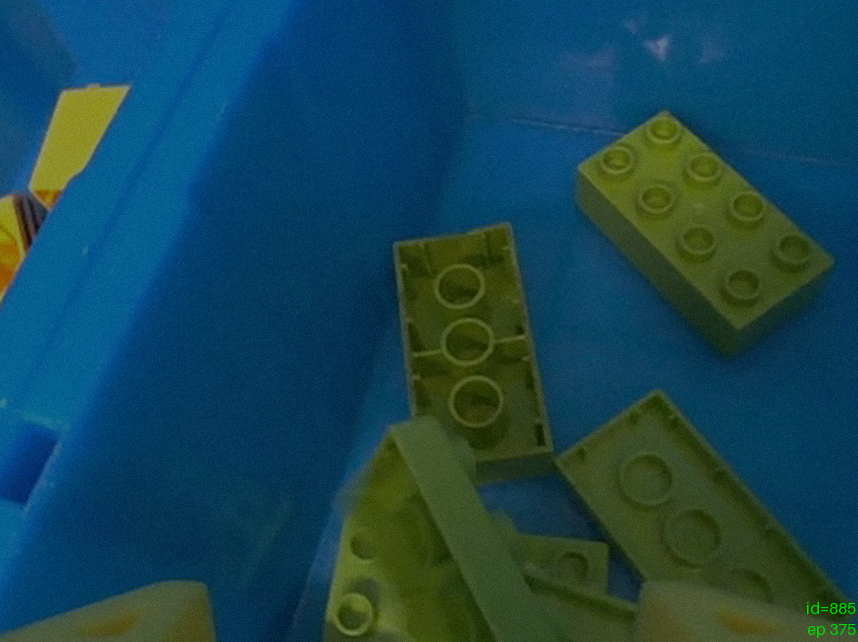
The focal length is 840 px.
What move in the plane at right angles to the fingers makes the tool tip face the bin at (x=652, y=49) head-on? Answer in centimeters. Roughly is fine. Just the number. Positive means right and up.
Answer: [6, 4]
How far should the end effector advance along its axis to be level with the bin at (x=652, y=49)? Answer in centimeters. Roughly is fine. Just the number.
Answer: 16
